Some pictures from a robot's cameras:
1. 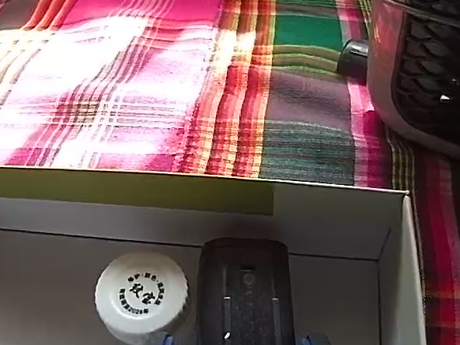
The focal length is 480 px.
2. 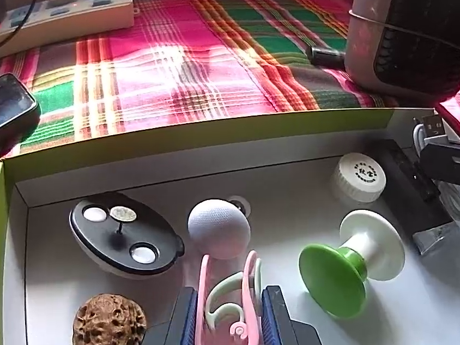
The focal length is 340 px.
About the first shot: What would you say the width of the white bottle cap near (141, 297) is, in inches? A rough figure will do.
1 inch
